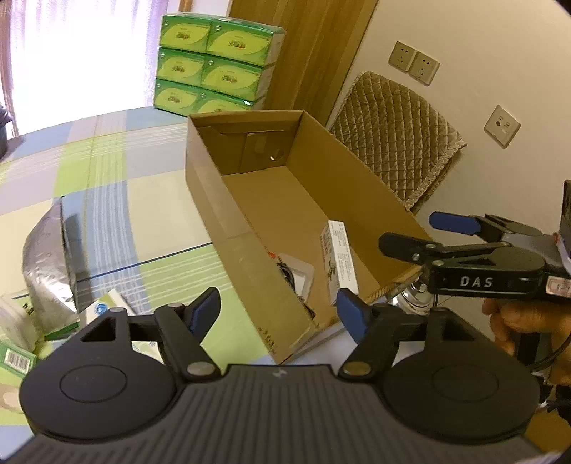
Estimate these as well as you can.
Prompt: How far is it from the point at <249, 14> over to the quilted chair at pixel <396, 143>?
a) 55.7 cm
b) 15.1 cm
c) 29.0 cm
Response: a

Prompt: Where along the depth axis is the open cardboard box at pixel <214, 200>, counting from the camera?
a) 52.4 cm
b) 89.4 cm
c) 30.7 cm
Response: c

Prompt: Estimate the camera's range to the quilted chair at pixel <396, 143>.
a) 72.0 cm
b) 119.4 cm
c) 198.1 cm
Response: a

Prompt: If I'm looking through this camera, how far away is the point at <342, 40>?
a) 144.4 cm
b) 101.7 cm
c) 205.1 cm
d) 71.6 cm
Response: d

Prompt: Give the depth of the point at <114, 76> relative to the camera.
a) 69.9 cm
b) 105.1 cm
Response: b

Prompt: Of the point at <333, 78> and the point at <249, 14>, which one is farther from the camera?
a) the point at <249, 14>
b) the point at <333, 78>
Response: b

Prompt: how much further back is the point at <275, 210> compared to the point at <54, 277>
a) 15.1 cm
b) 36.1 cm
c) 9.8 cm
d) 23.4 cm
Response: d

